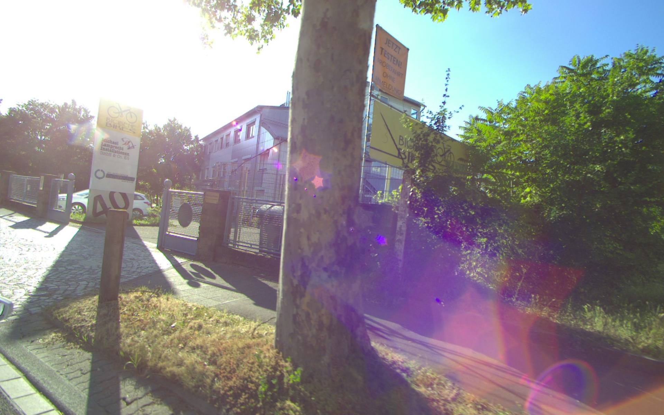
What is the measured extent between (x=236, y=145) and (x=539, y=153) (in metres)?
33.9

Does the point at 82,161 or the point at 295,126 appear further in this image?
the point at 82,161

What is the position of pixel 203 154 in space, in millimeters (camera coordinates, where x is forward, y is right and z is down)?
(50904, -19318, -8920)

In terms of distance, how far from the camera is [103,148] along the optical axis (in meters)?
14.4

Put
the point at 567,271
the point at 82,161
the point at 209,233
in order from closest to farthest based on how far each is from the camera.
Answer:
the point at 209,233, the point at 567,271, the point at 82,161

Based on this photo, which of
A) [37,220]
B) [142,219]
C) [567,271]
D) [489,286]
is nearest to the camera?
[489,286]

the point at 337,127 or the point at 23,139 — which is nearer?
the point at 337,127

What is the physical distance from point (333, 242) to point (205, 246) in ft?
20.3

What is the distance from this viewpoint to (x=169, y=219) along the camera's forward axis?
8.93 meters

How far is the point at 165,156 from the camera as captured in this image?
153 feet

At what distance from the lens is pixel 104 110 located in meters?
14.3

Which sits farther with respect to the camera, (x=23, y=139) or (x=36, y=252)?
(x=23, y=139)

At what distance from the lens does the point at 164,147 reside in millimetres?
46945

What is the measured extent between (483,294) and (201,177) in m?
51.2

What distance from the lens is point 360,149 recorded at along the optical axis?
2.47 meters

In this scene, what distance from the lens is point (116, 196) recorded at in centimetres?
1501

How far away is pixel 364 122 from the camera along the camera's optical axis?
2507 mm

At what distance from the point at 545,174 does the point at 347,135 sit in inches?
297

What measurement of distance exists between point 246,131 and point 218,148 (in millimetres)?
10237

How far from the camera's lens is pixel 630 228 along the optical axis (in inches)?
338

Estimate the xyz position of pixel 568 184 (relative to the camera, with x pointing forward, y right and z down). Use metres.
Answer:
(9.52, 6.56, -0.87)

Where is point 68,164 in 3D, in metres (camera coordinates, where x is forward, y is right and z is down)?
(43.07, -33.49, -6.37)

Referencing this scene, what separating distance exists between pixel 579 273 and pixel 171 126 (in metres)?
50.3
